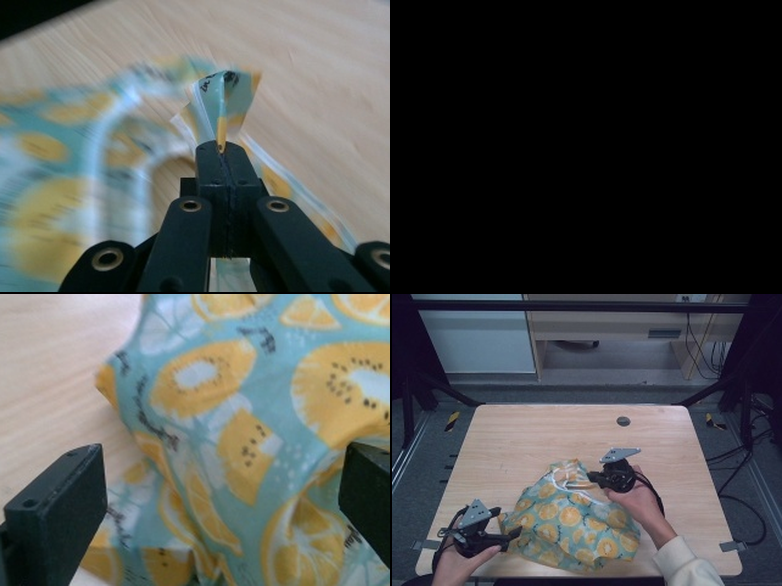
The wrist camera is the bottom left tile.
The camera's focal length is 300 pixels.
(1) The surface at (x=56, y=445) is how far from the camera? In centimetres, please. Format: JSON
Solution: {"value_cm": 18.7}
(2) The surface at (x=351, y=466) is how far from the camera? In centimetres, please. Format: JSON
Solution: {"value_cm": 8.9}
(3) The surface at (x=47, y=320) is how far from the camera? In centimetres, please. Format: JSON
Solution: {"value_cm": 25.7}
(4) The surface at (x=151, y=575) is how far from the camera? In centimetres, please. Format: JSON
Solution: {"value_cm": 14.1}
